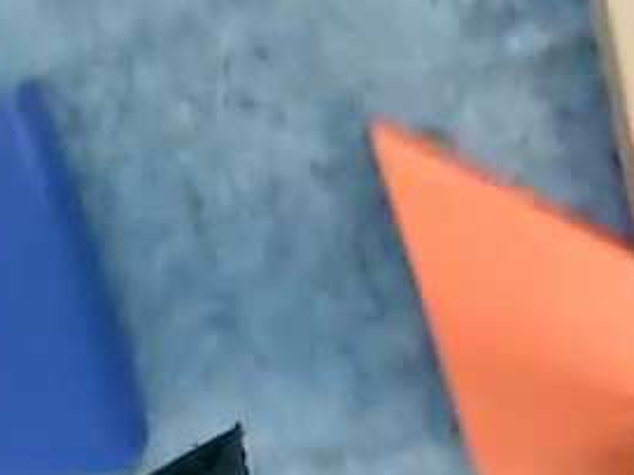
Comparing the spot at pixel (157,452) with the spot at pixel (625,78), the nearer to the camera is the spot at pixel (625,78).
